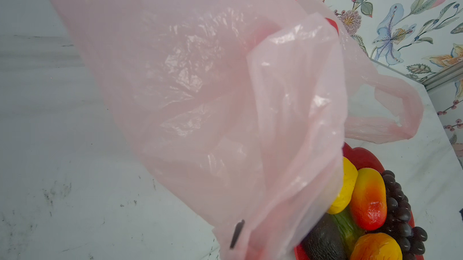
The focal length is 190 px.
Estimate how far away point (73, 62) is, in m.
0.261
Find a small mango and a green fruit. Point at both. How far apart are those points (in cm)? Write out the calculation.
Small mango: pixel (368, 199), depth ≈ 26.4 cm
Green fruit: pixel (323, 243), depth ≈ 24.8 cm
Gap across the image ≈ 8.4 cm
Depth gap = 26.4 − 24.8 = 1.6 cm
Total distance = √(gap across the image² + depth gap²) = √(8.4² + 1.6²) = 8.6 cm
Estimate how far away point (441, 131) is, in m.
0.627
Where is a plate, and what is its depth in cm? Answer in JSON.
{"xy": [361, 157], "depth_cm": 35.3}
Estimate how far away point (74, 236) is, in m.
0.197
